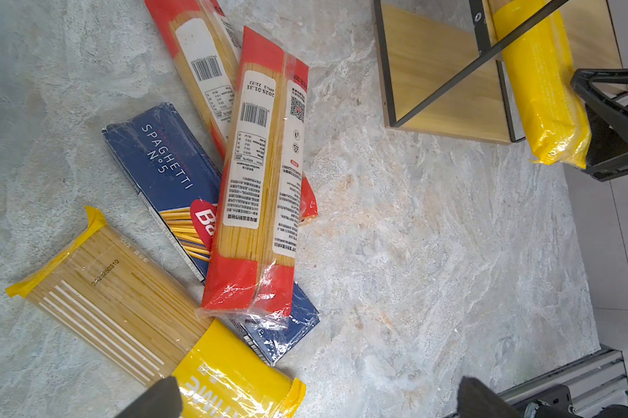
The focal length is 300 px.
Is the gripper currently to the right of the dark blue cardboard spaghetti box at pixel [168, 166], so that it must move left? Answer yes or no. Yes.
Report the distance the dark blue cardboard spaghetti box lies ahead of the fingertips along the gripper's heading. Approximately 21.6 cm.
